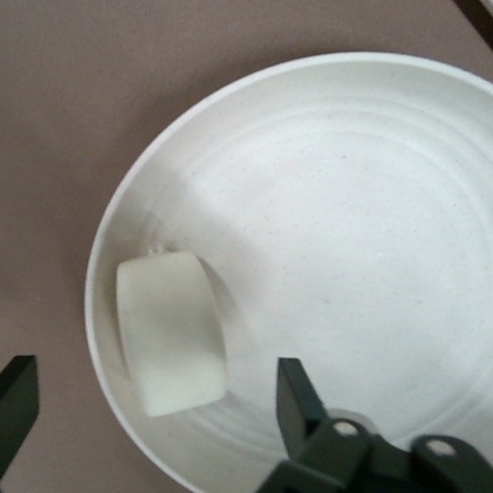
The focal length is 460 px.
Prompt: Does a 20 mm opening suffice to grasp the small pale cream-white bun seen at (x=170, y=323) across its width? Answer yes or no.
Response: No.

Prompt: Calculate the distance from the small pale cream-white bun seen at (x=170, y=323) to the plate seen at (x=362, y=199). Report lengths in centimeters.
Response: That's roughly 9.2 cm.

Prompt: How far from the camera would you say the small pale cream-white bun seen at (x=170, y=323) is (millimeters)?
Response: Estimated at 160 mm.

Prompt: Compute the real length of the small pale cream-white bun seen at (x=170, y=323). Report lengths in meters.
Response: It's about 0.057 m long.

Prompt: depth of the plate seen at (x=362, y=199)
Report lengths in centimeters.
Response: Estimated at 18.3 cm.

